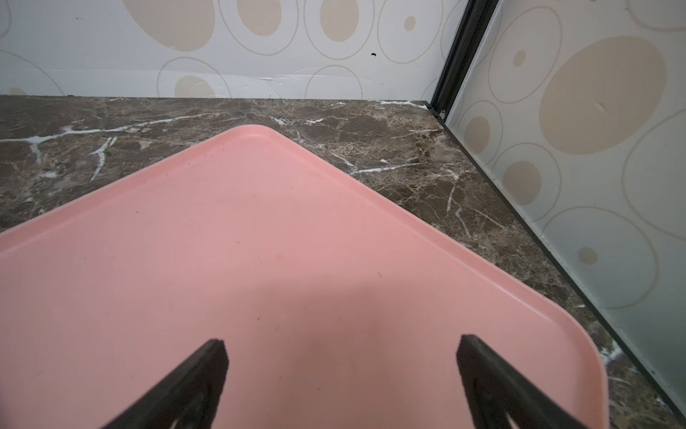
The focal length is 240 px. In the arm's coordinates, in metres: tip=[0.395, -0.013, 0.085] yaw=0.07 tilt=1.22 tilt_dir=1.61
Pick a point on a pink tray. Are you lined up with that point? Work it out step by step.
Pink tray: pixel (259, 222)
Going straight down, the gripper lands at: (329, 386)
Error right in the picture ≈ -0.066 m
Error up in the picture ≈ 0.115 m
Picture right, in the arm's axes = (cos(yaw), sin(yaw)) = (cos(0.07), sin(0.07)) = (0.998, 0.070)
Picture up, in the arm's axes = (-sin(yaw), cos(yaw)) = (-0.070, 0.998)
Move = error right × picture right + error up × picture up = -0.066 × (0.998, 0.070) + 0.115 × (-0.070, 0.998) = (-0.074, 0.110) m
Target = tip + move = (0.395, -0.013) + (-0.074, 0.110) = (0.321, 0.097) m
Distance to move = √((-0.074)² + 0.110²) = 0.133 m
Lined up (within 0.02 m)? 0.133 ≥ 0.02, so no
